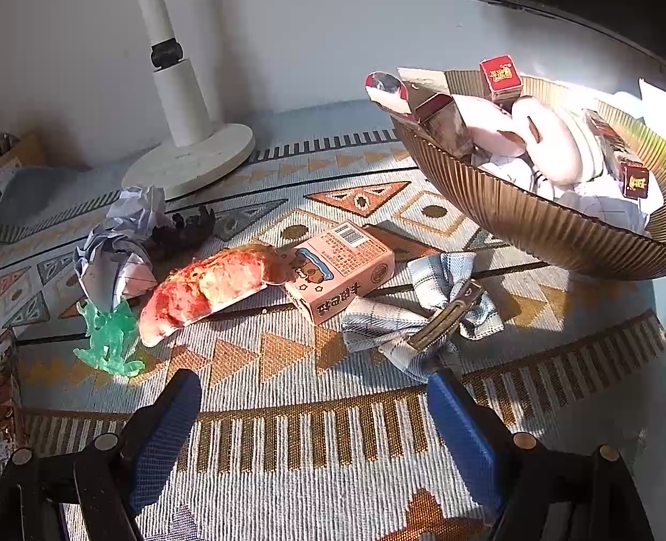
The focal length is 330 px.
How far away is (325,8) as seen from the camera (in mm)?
303

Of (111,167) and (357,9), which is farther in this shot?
(111,167)

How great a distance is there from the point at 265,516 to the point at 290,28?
1.465 feet

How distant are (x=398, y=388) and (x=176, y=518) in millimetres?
116

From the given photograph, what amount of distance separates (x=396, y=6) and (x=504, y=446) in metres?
0.439

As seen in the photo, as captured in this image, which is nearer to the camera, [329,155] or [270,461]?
[270,461]

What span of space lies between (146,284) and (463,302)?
0.182m

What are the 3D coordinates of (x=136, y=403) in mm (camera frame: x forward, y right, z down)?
(140, -102, 69)

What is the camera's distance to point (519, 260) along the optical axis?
184 mm

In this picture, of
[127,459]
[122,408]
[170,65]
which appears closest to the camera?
[127,459]

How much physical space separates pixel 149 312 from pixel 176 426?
0.084m

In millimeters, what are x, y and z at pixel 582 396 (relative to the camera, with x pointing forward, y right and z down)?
(118, 123, 59)

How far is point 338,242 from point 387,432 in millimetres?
101

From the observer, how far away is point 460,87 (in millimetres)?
262

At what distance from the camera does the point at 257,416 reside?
0.440 ft

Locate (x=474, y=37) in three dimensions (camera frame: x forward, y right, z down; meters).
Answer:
(0.330, 0.193, -0.311)

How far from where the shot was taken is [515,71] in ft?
0.413

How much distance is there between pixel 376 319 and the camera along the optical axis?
0.153m

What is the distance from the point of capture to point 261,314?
6.91 inches

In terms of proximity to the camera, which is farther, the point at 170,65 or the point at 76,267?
the point at 170,65

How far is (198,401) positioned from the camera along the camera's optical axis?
0.333 feet

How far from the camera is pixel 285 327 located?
6.64 inches

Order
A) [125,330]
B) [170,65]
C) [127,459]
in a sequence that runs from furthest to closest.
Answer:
[170,65]
[125,330]
[127,459]
